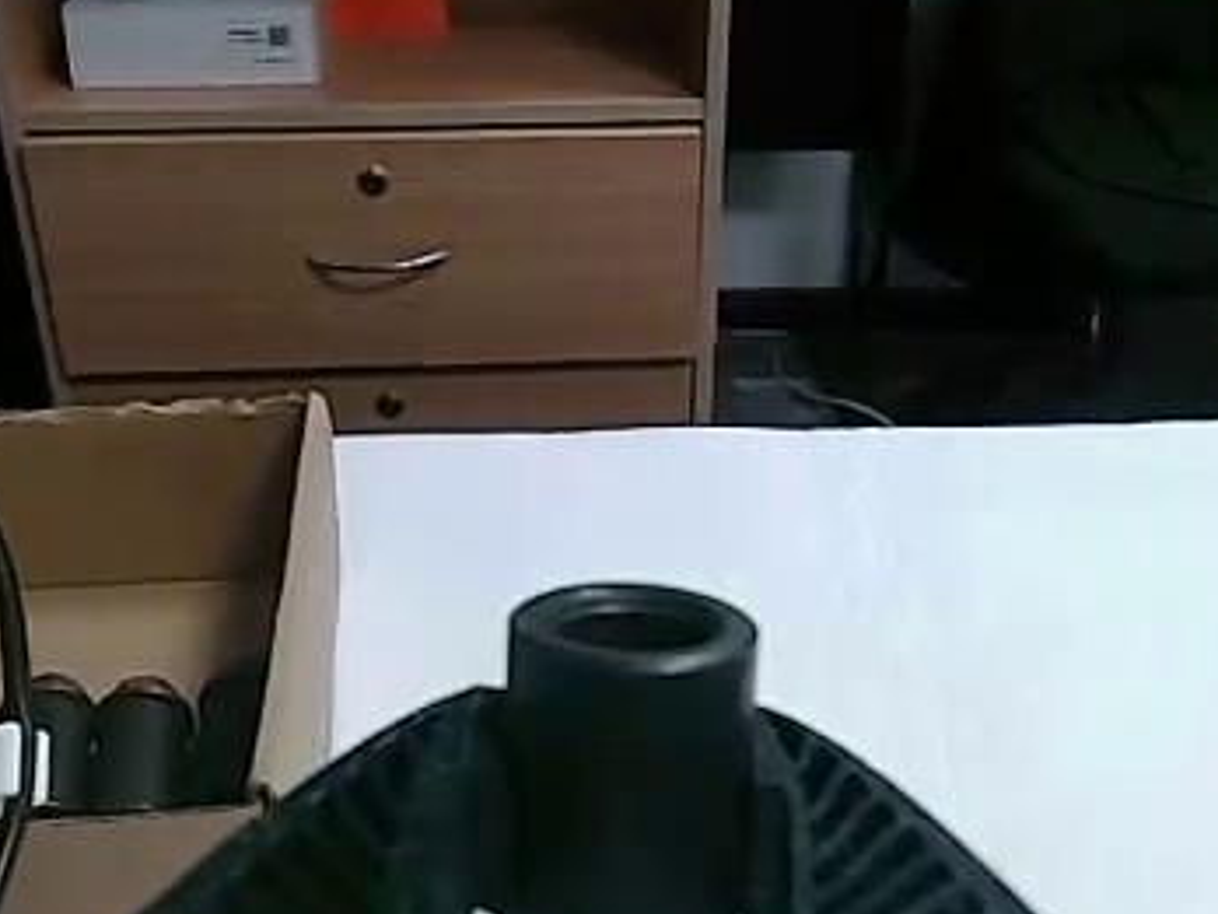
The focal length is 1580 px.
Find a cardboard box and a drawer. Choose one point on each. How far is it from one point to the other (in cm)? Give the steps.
Cardboard box: pixel (246, 29), depth: about 99.1 cm
Drawer: pixel (411, 246), depth: about 99.2 cm
Difference in the image plane: about 16.9 cm
Depth difference = 99.2 - 99.1 = 0.1 cm
Distance = sqrt(difference in the image plane^2 + depth difference^2) = sqrt(16.9^2 + 0.1^2) = 16.9 cm
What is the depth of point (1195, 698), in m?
0.339
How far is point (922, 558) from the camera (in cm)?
38.5
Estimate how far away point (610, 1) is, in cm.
114.8
